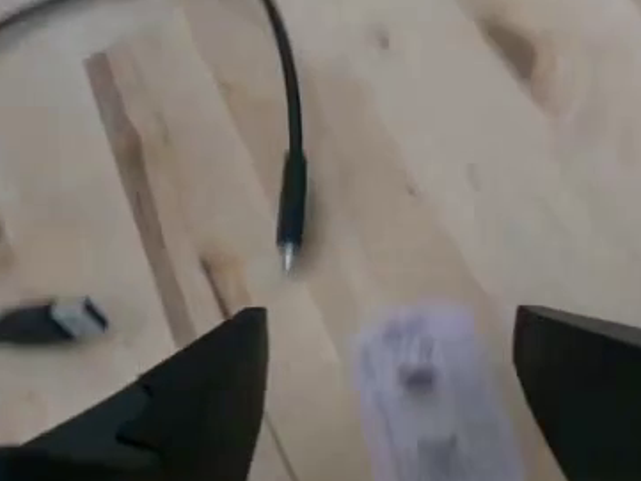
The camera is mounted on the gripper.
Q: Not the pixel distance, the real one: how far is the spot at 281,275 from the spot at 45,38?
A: about 15.0 cm
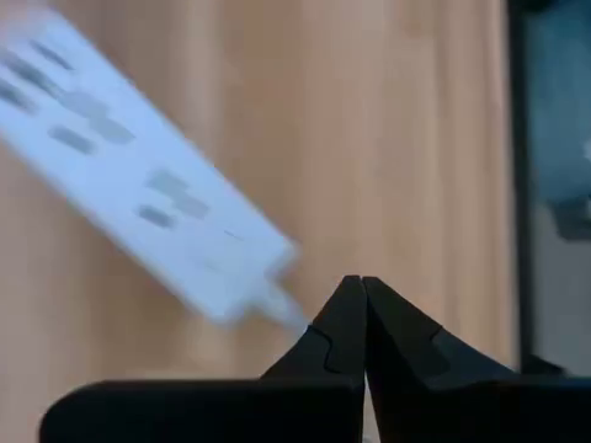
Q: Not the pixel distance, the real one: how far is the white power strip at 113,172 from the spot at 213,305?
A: about 8.6 cm
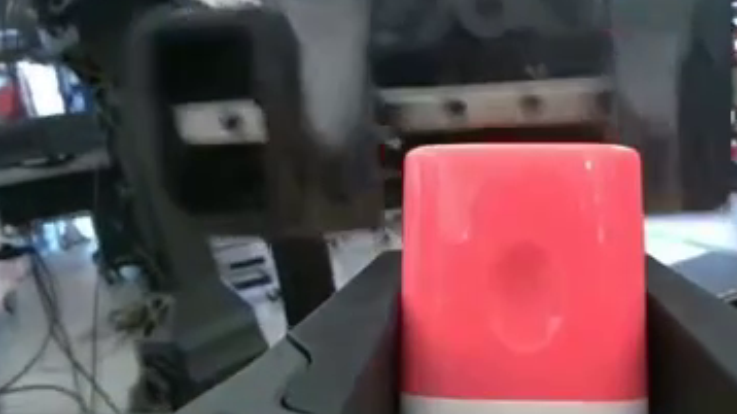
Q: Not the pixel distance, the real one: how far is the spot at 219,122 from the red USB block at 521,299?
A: about 13.6 cm
